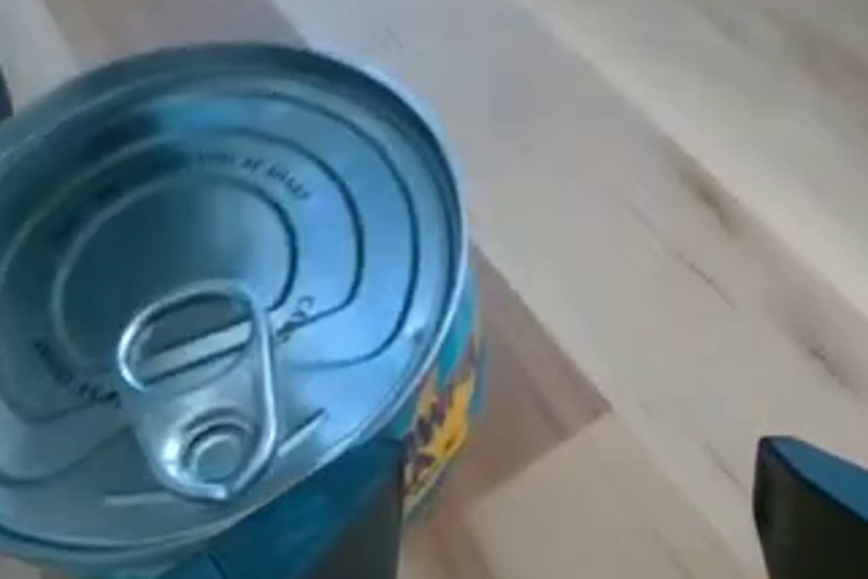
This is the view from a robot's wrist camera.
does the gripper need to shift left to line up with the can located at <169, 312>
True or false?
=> True
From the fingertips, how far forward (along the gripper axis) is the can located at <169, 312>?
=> The can located at <169, 312> is 0.017 meters ahead.
